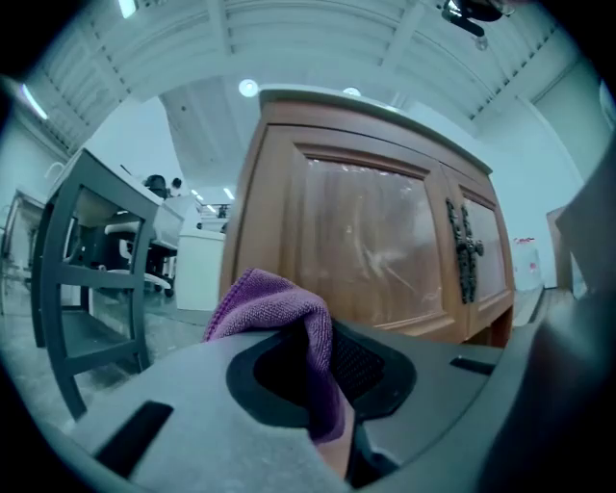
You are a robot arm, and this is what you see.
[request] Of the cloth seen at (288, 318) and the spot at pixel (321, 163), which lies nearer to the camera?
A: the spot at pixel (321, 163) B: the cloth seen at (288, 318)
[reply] B: the cloth seen at (288, 318)
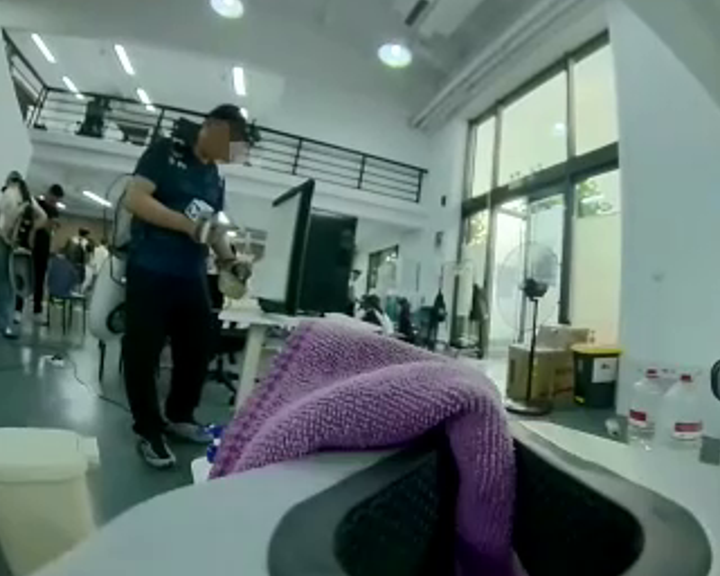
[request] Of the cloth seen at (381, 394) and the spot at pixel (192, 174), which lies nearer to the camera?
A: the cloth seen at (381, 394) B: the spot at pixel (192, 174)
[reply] A: the cloth seen at (381, 394)
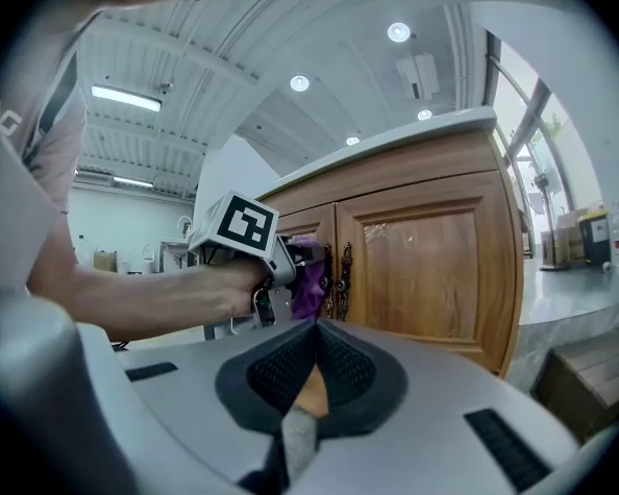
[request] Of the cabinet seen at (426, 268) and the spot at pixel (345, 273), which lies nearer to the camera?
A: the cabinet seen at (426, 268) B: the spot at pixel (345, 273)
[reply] A: the cabinet seen at (426, 268)
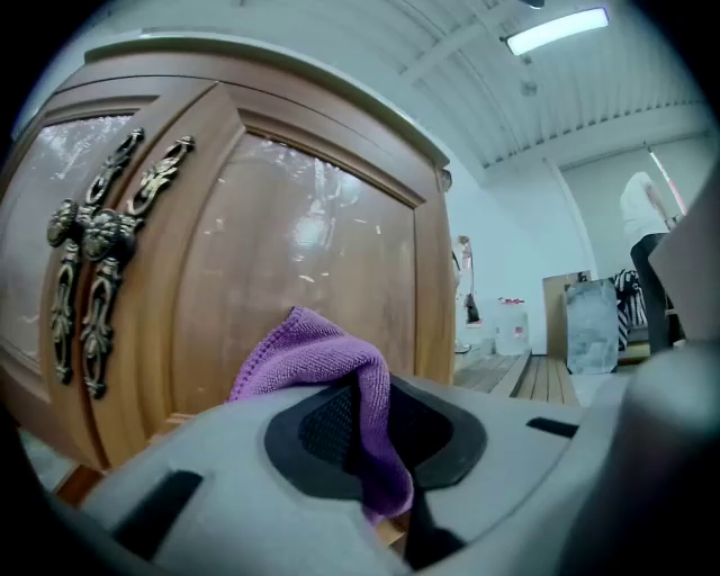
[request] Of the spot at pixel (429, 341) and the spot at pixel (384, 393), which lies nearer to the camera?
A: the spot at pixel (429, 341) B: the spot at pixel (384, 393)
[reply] B: the spot at pixel (384, 393)
